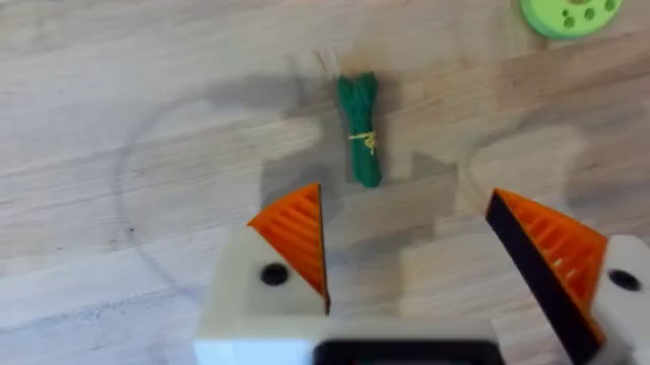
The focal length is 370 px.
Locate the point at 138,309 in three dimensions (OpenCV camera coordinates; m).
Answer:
(-0.177, 0.119, 0.356)

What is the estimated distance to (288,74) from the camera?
331mm

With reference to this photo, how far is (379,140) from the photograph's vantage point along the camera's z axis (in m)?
0.345

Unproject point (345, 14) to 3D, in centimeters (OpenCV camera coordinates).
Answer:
(2.1, -15.2, 32.8)

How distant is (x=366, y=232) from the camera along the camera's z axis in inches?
14.11

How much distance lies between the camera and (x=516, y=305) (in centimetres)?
38.2

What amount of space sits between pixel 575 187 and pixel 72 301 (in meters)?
0.499

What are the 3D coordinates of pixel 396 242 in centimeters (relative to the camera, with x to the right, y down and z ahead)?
(7.3, 5.6, 36.2)

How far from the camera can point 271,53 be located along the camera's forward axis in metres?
0.328

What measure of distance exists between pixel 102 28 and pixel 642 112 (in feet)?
1.655

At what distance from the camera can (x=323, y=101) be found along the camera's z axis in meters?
0.337

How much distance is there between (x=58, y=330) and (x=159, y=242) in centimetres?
13.2

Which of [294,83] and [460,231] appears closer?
[294,83]

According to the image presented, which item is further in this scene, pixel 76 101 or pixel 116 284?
pixel 116 284

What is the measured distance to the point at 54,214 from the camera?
0.336 metres

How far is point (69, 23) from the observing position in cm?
31.3

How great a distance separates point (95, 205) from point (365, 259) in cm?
25.6

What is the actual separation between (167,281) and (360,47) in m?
0.283

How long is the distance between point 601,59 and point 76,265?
0.530 metres

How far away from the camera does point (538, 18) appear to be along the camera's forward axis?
1.058ft

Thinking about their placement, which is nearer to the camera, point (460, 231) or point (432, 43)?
point (432, 43)
